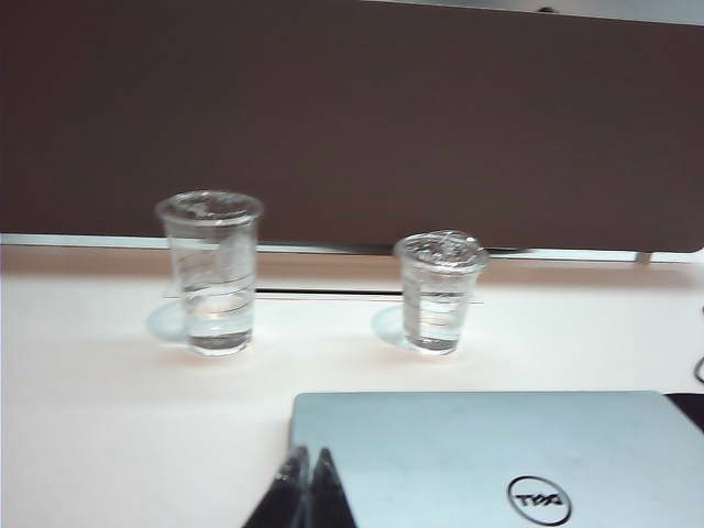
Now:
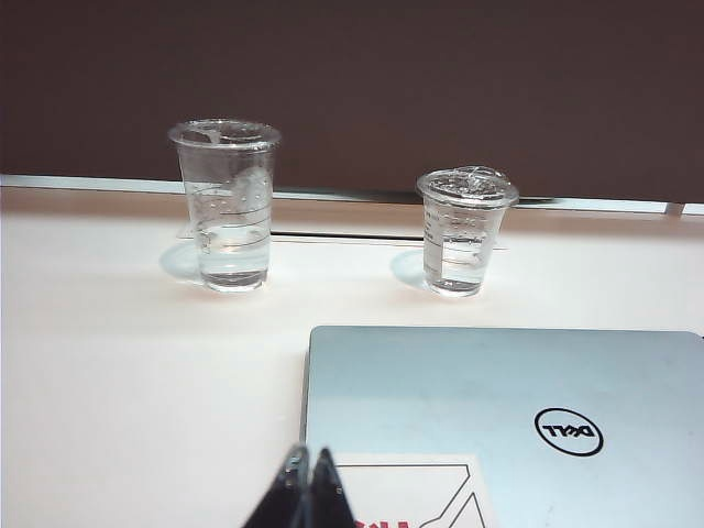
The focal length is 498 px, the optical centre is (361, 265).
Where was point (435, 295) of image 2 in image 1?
[414, 354]
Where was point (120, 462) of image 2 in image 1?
out of view
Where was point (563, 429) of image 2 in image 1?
[534, 498]
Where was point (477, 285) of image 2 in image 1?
[455, 342]
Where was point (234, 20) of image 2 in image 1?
[220, 89]
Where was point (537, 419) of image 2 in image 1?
[510, 488]
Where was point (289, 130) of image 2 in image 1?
[273, 194]
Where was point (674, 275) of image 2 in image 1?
[642, 328]
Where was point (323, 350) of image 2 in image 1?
[306, 419]
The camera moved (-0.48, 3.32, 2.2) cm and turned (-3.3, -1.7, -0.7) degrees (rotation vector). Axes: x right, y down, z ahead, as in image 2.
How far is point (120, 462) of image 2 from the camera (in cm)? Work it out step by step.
Same point in image 1: out of view, so can't triangulate
Depth by eye ≈ 29.8 cm
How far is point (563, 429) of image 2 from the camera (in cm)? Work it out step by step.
Same point in image 1: (534, 498)
Lens distortion: small
With the camera's turn undone = (534, 498) rotated by (3.3, 1.7, 0.7) degrees = (544, 468)
Shift in y = 468 − 429 = 39 px
Pixels from centre = 468 − 265 = 203 px
Depth = (focal length × move down − pixels from centre × move ahead) ÷ shift = (498 × 3.32 − 203 × 2.2) ÷ 39 = (1653.36 − 446.6) ÷ 39 = 1206.76 ÷ 39 = 30.9 cm
